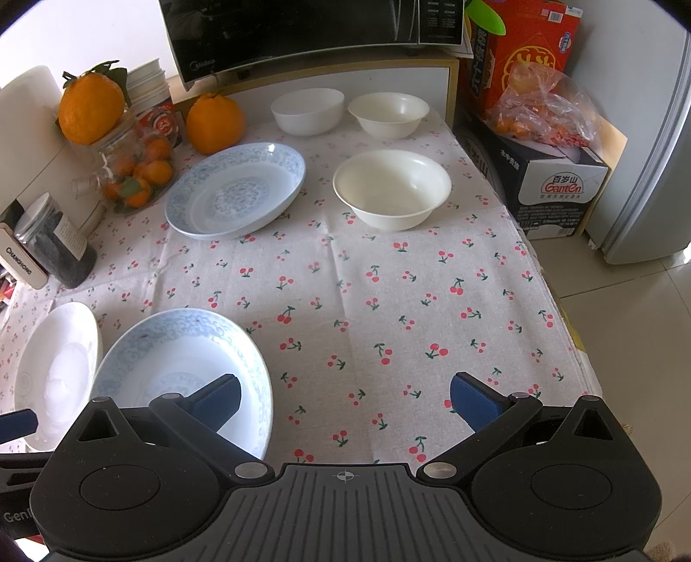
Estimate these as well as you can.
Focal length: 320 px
depth from camera for the surface at <479, 62>
Report lengths in centimetres. Answer in a sentence.
=> The distance from the camera to the surface at <479, 62> is 53.0 cm.
Give me the range from the camera to the surface at <511, 329>. Report lengths in centimetres. Answer in a sentence.
=> The distance between the lens and the surface at <511, 329> is 24.4 cm.
how far past the surface at <161, 156> is the surface at <574, 236>, depth-wise
Report lengths in centimetres. Answer in a sentence.
=> Along the optical axis, the surface at <574, 236> is offset behind the surface at <161, 156> by 30.7 cm.
Give me the range from the camera to the surface at <256, 71>. Report lengths in centimetres. Answer in a sentence.
=> The depth of the surface at <256, 71> is 44.1 cm.
